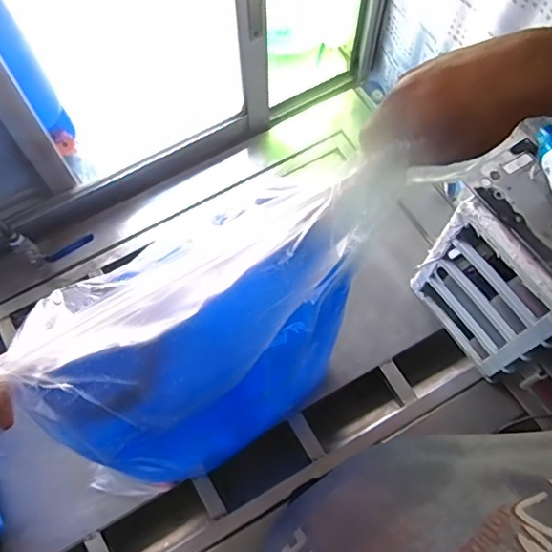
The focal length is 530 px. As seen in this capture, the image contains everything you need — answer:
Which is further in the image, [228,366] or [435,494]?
[228,366]

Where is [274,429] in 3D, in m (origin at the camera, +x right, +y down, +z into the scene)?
(-0.002, 0.250, 0.855)

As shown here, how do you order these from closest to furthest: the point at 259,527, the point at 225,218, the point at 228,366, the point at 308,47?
the point at 228,366, the point at 225,218, the point at 259,527, the point at 308,47

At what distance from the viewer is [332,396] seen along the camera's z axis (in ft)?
2.98

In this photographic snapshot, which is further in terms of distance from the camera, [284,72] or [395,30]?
[284,72]

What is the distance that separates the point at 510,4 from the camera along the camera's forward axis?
0.75 metres

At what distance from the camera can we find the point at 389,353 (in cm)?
91.0

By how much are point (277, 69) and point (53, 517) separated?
3.380ft

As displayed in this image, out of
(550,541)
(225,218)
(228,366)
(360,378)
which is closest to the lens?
(550,541)

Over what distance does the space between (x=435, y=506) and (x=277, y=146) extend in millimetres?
927

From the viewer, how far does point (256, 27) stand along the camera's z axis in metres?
0.90

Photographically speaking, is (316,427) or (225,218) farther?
(316,427)

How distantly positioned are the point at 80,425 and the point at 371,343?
596mm

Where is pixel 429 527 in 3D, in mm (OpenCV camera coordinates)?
(102, 168, 346)

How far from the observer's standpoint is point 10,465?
80.0 cm

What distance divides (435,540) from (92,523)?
64.6 centimetres

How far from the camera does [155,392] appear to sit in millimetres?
403

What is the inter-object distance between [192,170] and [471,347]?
2.072 feet

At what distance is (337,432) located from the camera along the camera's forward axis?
88.4 centimetres

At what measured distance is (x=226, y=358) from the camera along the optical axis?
427 millimetres

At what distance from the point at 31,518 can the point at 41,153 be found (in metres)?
0.58

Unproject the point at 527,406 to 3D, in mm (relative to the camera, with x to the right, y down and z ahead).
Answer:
(405, 210, 847)

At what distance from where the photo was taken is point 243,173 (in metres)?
1.06
